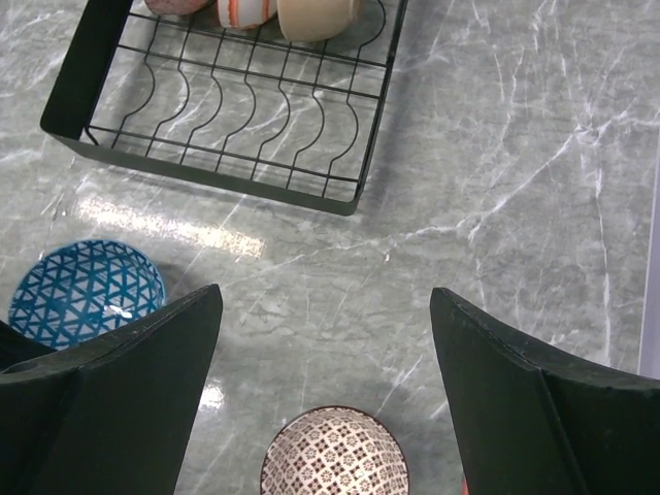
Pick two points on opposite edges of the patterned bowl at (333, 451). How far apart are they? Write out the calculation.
Actual size ≈ 10.4 cm
Edge pixels: (268, 450), (400, 450)
Size in pixels = 400 - 268 = 132 px
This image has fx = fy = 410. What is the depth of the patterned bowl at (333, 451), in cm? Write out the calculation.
Distance = focal length · actual size / size in pixels = 410 · 10.4 / 132 = 32.3 cm
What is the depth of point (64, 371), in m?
0.07
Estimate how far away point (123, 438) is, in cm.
8.3
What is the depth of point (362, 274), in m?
0.40
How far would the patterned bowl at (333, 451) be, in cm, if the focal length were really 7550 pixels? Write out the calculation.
Distance = focal length · actual size / size in pixels = 7550 · 10.4 / 132 = 594.8 cm
